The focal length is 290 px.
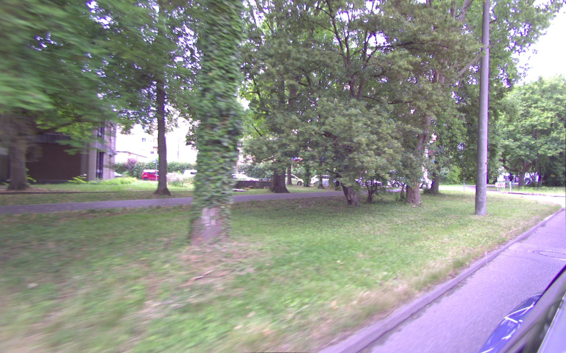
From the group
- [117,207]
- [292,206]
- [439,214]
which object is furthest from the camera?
[292,206]

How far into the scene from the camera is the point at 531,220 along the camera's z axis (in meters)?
8.92

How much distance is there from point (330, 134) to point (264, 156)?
7.33 feet

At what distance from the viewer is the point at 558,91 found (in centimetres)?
3246

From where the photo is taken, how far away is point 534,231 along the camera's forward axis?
7.89m

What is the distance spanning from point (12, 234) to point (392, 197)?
58.7 ft

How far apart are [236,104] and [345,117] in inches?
146

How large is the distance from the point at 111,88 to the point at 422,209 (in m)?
11.8

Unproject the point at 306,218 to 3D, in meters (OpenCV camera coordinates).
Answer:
(0.87, 1.42, 9.52)

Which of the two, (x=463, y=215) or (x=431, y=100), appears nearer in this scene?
(x=431, y=100)

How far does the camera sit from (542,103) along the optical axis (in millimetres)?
32191

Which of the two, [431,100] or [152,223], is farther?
[431,100]

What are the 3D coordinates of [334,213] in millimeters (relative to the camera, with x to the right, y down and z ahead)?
(1952, 1392, 10383)

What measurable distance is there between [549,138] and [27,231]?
4279 cm

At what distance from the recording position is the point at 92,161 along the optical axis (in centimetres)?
2137

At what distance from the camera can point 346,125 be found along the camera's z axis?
726cm

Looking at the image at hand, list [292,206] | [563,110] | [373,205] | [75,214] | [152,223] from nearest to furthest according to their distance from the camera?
[152,223]
[75,214]
[292,206]
[373,205]
[563,110]

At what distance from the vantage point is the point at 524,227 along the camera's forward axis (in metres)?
7.89

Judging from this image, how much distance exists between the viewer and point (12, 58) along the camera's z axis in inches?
105

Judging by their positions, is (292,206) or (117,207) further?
(292,206)

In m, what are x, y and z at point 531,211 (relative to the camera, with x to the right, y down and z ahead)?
(9.84, 1.42, 11.44)

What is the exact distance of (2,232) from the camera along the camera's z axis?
6.60m

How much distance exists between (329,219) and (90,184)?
1797 centimetres
